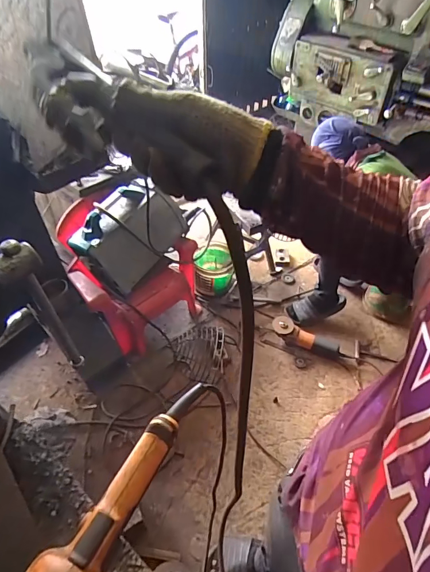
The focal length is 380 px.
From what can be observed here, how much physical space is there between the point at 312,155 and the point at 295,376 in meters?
1.228

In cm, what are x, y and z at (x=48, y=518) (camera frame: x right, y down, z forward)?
(-15.1, 21.3, 37.0)

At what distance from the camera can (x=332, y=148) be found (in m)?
1.335

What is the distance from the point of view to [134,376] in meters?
1.473

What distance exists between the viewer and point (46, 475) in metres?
0.388

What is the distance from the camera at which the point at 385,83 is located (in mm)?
1690

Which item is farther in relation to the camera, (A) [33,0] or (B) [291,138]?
(A) [33,0]

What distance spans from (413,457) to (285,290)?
156.6 cm

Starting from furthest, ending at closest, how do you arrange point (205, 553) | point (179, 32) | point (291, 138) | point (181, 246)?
point (179, 32) → point (181, 246) → point (205, 553) → point (291, 138)

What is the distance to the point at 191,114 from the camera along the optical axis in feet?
1.032

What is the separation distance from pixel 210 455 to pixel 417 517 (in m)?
1.166

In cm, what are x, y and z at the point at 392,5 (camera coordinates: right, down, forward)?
(78.7, -124.3, 155.4)

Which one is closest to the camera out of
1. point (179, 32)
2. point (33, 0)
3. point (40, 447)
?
point (40, 447)

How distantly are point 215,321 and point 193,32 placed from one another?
1.861m

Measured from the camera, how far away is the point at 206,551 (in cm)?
108.9

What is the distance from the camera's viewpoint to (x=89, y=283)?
1.342 metres

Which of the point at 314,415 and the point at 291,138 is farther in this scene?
the point at 314,415

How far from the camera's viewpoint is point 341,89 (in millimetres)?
1870

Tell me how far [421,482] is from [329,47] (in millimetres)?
2066

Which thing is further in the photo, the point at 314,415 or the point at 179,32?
the point at 179,32

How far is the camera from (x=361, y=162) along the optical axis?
4.091ft

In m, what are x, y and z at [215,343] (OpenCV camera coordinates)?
(0.004, 0.218, 1.469)

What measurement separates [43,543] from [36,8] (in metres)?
0.976
